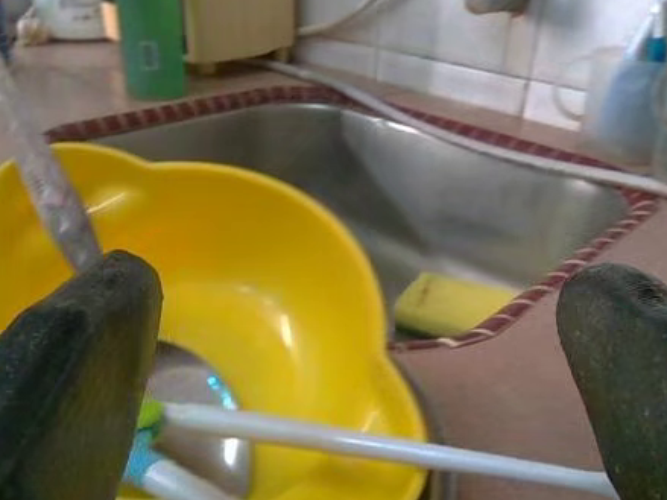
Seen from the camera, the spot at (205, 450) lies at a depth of 15.2 centimetres.
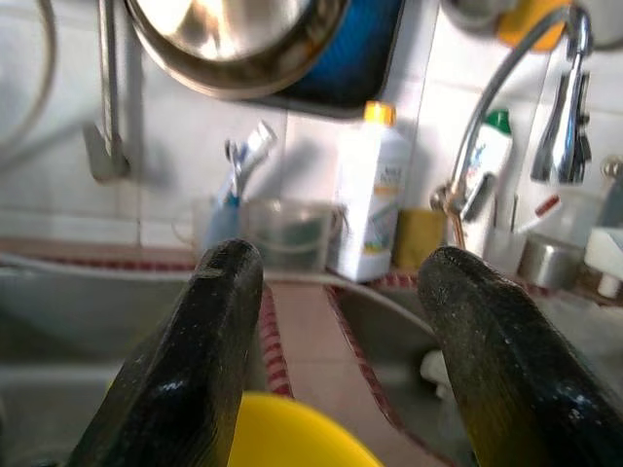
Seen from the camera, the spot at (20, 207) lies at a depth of 51.0 centimetres.
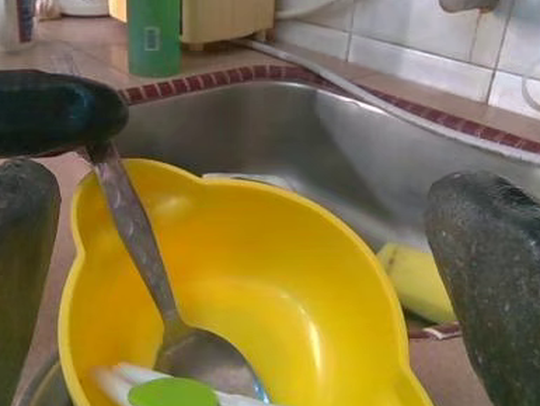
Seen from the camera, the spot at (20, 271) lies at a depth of 7.8 centimetres.
